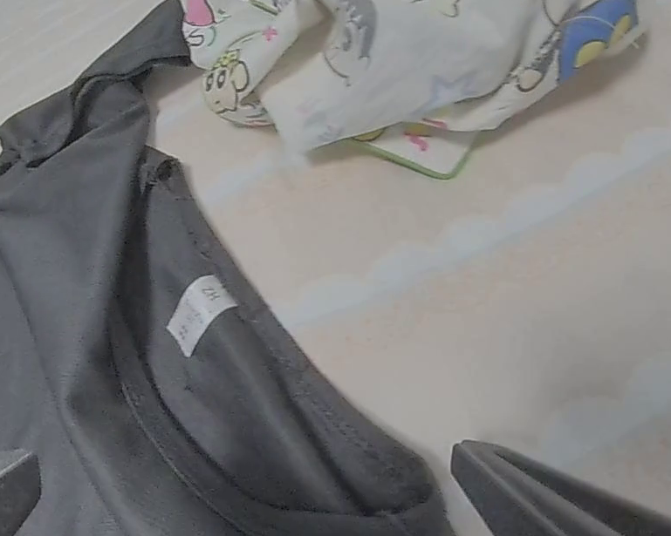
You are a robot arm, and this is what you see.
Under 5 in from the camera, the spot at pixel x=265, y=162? no
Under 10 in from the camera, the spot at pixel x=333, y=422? yes
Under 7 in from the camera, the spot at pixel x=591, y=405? yes
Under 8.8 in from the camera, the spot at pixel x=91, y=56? no
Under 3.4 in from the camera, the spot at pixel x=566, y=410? no
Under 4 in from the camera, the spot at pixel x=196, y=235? no
